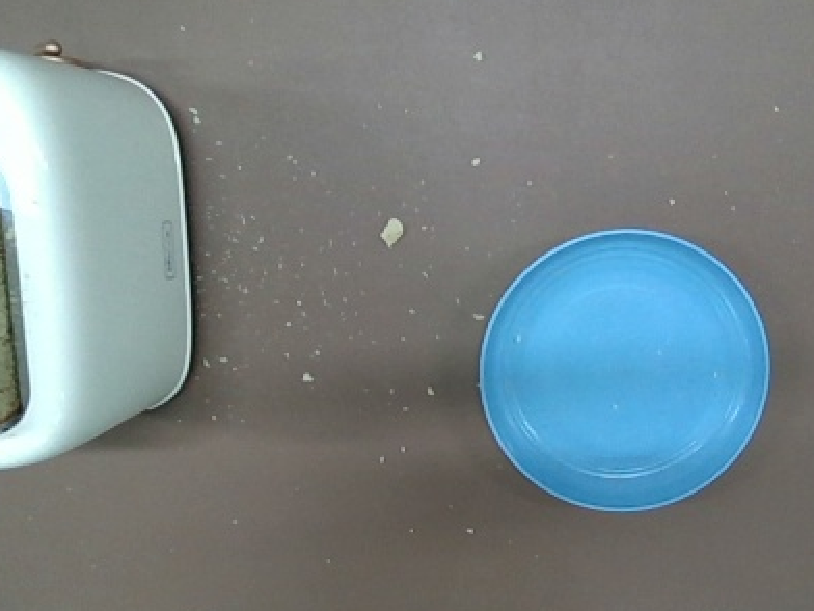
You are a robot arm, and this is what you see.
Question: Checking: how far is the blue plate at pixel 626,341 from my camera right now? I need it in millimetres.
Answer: 568 mm

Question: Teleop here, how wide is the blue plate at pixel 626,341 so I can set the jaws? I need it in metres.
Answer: 0.200 m

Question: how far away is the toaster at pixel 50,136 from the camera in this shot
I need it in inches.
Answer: 16.0 in

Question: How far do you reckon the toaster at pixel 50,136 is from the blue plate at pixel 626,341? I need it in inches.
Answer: 14.6 in

